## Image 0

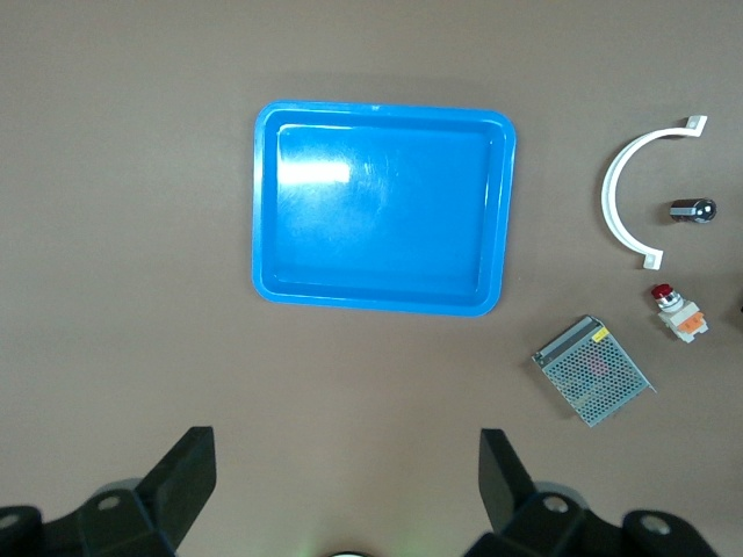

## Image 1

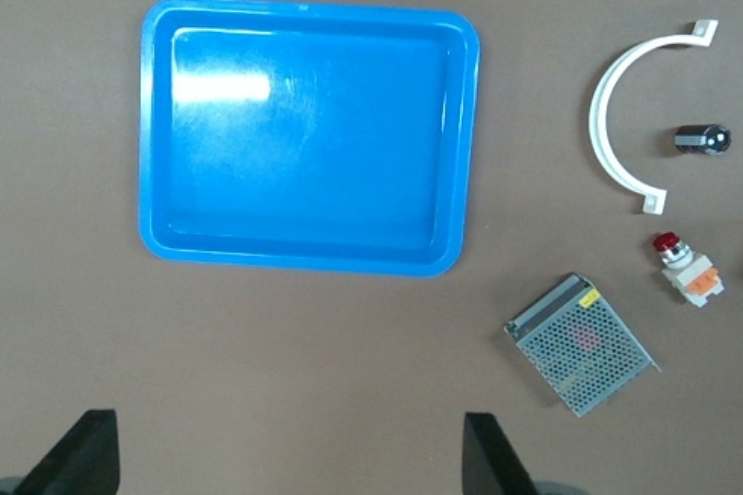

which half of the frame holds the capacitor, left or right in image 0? right
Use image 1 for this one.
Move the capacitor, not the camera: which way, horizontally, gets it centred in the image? left
